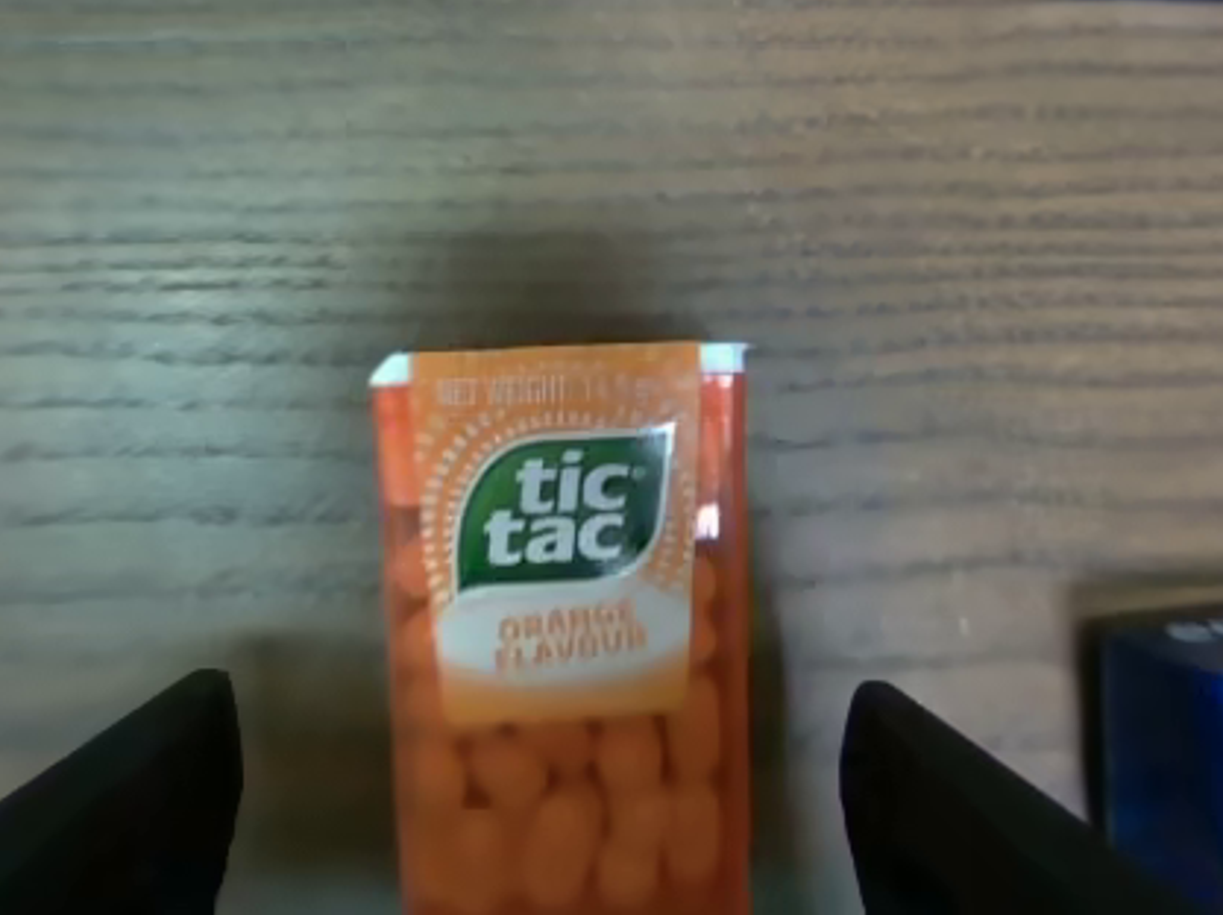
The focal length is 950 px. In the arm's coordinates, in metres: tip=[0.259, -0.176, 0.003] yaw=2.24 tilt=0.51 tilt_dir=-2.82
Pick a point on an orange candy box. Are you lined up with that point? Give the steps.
Orange candy box: at (558, 637)
Where the gripper would land: (524, 741)
Gap right in the picture ≈ 0.000 m
Gap up in the picture ≈ 0.016 m
Picture right, in the arm's axes = (cos(yaw), sin(yaw)) = (cos(2.24), sin(2.24)) = (-0.620, 0.784)
Picture up, in the arm's axes = (-sin(yaw), cos(yaw)) = (-0.784, -0.620)
Move = gap right × picture right + gap up × picture up = 0.000 × (-0.620, 0.784) + 0.016 × (-0.784, -0.620) = (-0.013, -0.010) m
Target = tip + move = (0.259, -0.176) + (-0.013, -0.010) = (0.246, -0.186) m
Length of the move = √((-0.013)² + (-0.010)²) = 0.016 m
Lined up (within 0.02 m)? 0.016 < 0.02, so yes
